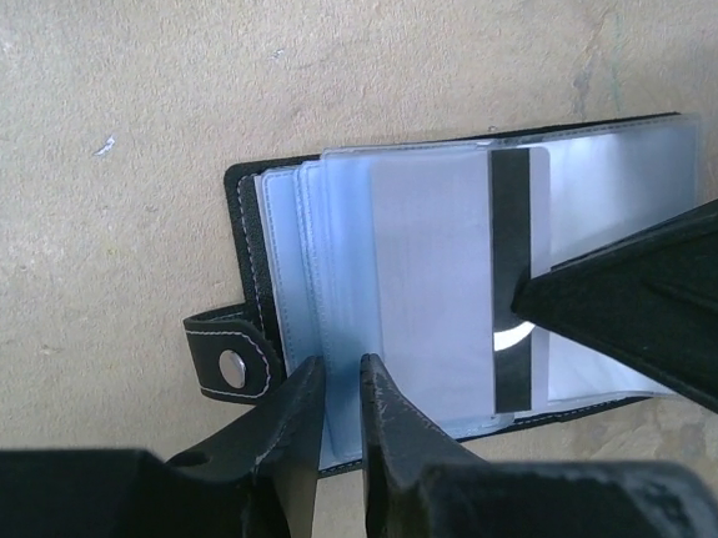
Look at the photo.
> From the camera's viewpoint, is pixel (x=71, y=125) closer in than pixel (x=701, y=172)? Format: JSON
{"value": true}
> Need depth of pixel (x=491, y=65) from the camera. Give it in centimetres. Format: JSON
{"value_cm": 15.7}
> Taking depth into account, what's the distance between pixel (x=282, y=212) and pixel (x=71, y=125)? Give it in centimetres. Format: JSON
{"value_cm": 6.2}
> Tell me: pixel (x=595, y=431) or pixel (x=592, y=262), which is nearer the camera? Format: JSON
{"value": "pixel (x=592, y=262)"}
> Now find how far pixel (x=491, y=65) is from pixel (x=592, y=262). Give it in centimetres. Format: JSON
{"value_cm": 7.1}
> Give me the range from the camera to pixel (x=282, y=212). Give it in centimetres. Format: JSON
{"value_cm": 14.0}
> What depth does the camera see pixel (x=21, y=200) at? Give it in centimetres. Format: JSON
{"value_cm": 13.5}
